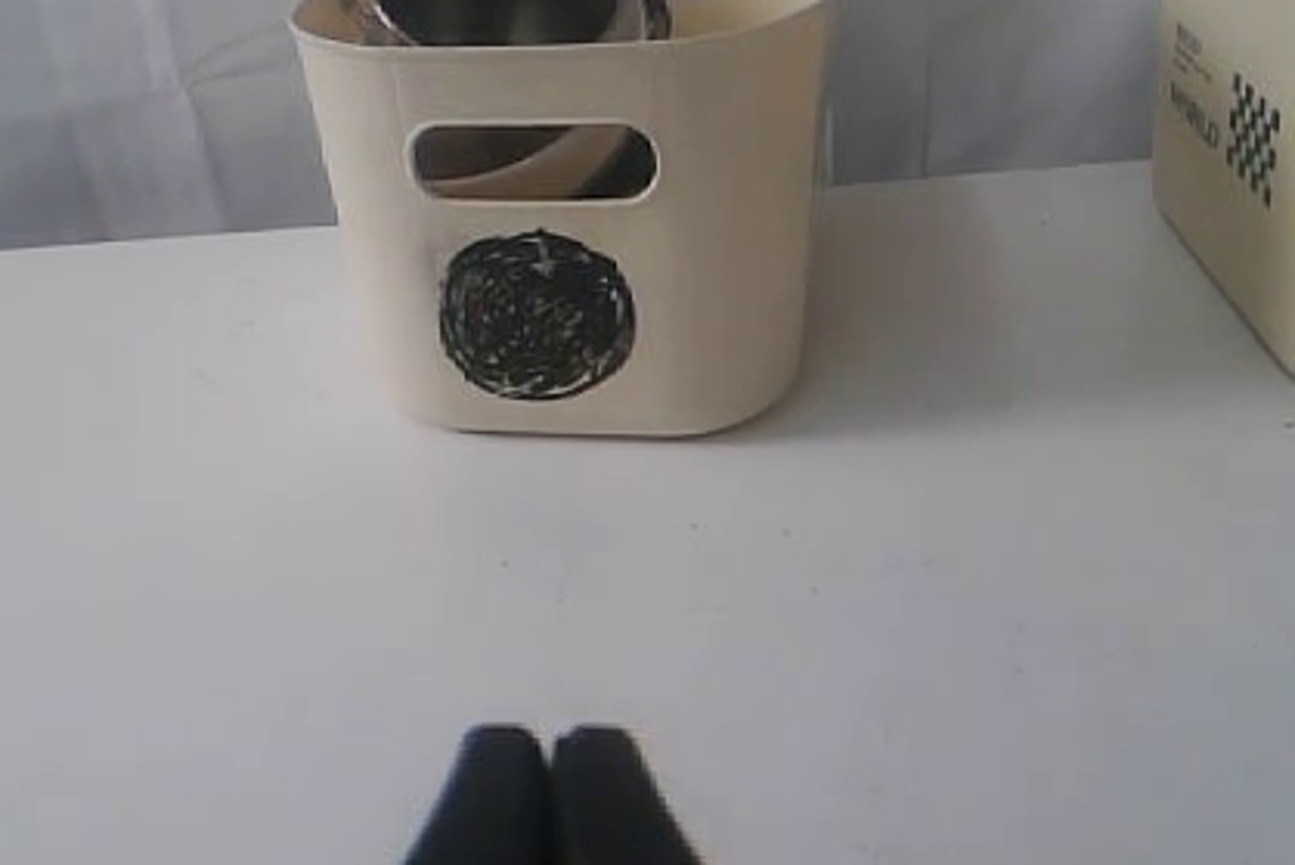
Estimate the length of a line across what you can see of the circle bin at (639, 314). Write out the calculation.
Actual span ≈ 15.6 cm
Opposite edges: (323, 143), (812, 156)
Apparent span = sqrt((812 - 323)^2 + (156 - 143)^2) = 489 px
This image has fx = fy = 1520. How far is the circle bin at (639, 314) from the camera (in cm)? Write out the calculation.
Depth = focal length * actual span / apparent span = 1520 * 15.6 / 489 = 48.5 cm
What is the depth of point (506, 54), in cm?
44.5
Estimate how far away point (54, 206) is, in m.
0.80
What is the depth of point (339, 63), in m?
0.47
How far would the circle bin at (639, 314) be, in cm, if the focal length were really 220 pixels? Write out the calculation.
Depth = focal length * actual span / apparent span = 220 * 15.6 / 489 = 7.0 cm
